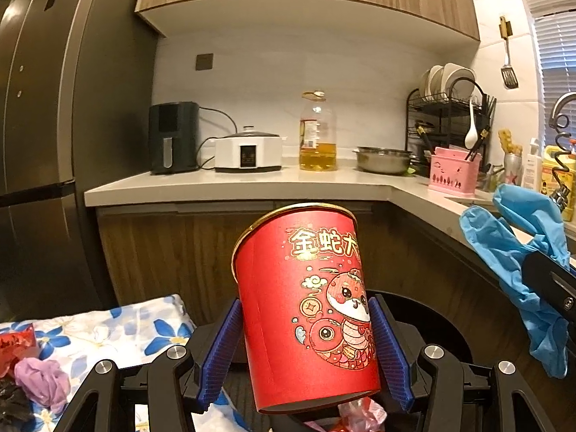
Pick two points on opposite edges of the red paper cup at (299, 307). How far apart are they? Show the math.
Physical span ~ 5.2 cm
Endpoints: (243, 316), (366, 297)
Span in the image = sqrt((366 - 243)**2 + (316 - 297)**2) = 124 px
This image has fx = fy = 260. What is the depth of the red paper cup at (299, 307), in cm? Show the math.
Depth = focal length * physical span / span in the image = 260 * 5.2 / 124 = 10.9 cm
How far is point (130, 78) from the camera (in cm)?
77.7
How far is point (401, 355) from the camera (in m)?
0.077
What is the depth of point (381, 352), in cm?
9.4
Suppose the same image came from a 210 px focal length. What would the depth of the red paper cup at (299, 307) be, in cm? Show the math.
Depth = focal length * physical span / span in the image = 210 * 5.2 / 124 = 8.8 cm
